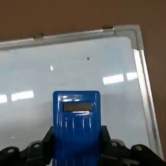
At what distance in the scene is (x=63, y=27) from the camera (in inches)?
9.02

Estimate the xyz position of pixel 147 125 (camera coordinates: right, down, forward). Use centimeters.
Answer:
(9.4, 6.2, 19.2)

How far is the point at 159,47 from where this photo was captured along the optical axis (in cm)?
22.1

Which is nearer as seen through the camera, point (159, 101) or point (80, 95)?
point (80, 95)

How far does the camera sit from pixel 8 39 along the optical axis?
0.230 m

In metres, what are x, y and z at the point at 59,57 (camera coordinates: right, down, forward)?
(-0.038, -0.041, 0.216)

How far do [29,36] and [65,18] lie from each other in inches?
2.71

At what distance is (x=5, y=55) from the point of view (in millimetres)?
223

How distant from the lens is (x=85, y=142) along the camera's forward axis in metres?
0.126

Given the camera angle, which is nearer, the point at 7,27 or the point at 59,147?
the point at 59,147

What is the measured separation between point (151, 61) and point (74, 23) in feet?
0.470

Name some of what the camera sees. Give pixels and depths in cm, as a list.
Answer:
- eraser (76, 128): 12.7 cm

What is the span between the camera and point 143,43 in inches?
8.72

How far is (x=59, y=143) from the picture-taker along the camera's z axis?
0.409 feet

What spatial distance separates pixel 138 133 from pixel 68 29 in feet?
0.647

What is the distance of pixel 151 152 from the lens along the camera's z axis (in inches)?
3.65

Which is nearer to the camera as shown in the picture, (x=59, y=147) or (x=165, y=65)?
(x=59, y=147)

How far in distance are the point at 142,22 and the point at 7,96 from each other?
0.835 ft
